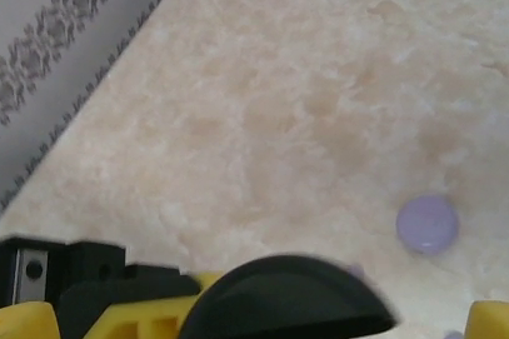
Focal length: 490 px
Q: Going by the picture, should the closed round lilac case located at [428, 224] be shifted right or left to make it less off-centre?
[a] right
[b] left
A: b
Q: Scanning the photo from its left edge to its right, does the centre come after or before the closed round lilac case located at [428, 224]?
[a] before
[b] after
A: a
